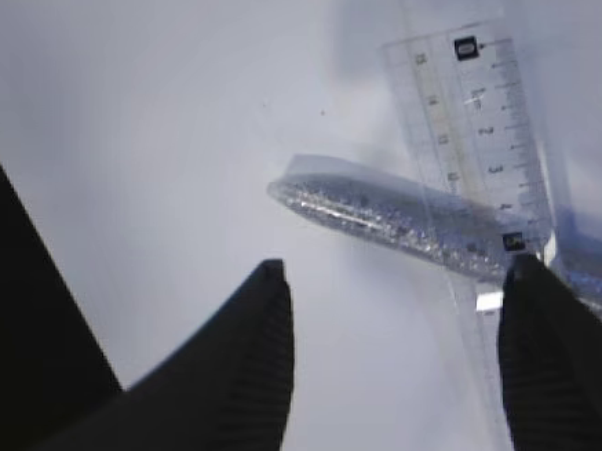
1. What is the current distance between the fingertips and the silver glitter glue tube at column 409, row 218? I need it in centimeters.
The fingertips are 6.3 centimeters from the silver glitter glue tube at column 409, row 218.
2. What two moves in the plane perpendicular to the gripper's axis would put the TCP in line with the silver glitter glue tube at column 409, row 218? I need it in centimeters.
Aligning the claw with the silver glitter glue tube at column 409, row 218 in the gripper frame takes 0.6 centimeters to the right and 2.4 centimeters down.
